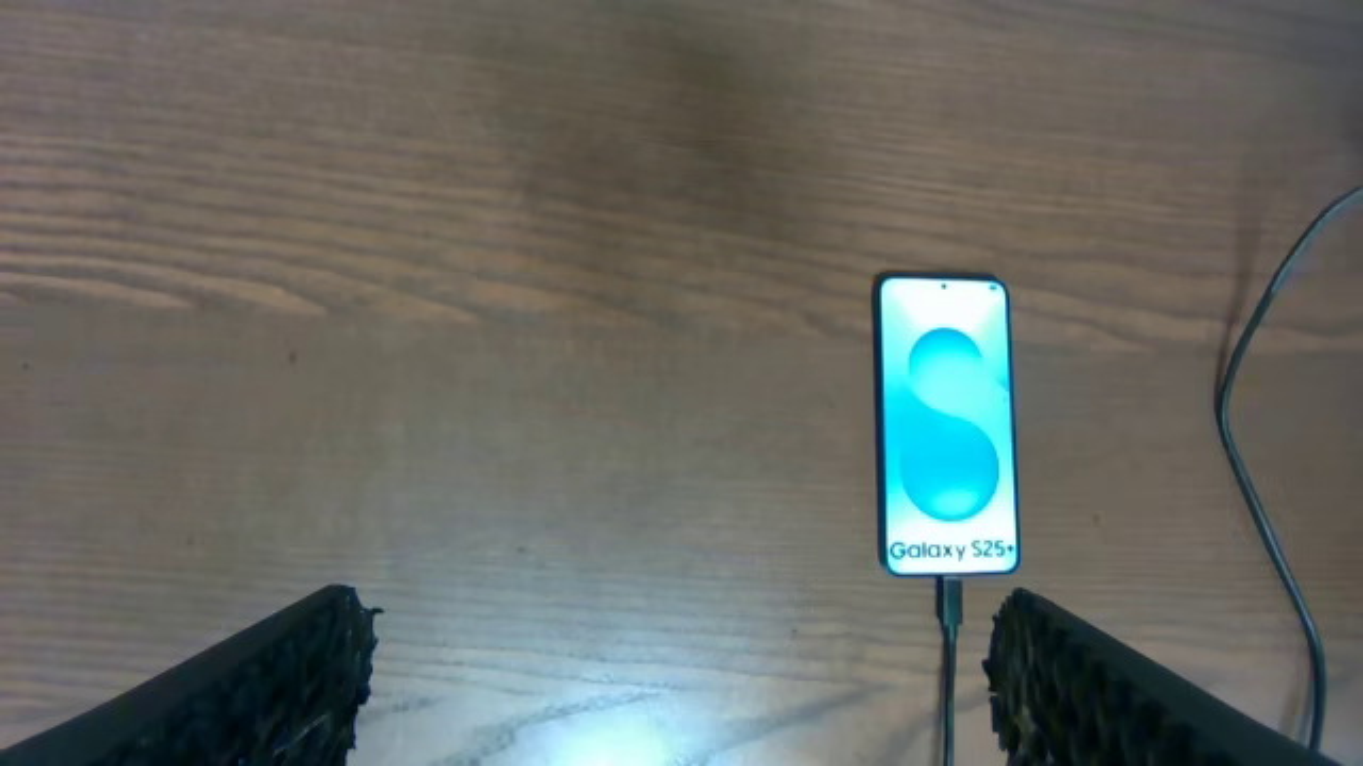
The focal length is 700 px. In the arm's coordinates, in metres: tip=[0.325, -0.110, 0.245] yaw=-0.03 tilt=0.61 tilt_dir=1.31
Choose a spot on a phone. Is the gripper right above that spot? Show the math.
Phone: pixel (944, 337)
Where the gripper would land: (602, 521)
Offset right in the picture ~ 0.178 m
Offset up in the picture ~ 0.097 m
Picture right, in the arm's axes = (cos(yaw), sin(yaw)) = (cos(-0.03), sin(-0.03)) = (1.000, -0.030)
Picture up, in the arm's axes = (-sin(yaw), cos(yaw)) = (0.030, 1.000)
Move = offset right * picture right + offset up * picture up = 0.178 * (1.000, -0.030) + 0.097 * (0.030, 1.000) = (0.181, 0.092) m
Target = tip + move = (0.325, -0.110) + (0.181, 0.092) = (0.506, -0.018) m
Distance to move = sqrt(0.181**2 + 0.092**2) = 0.203 m
Lined up (within 0.02 m)? 0.203 >= 0.02, so no
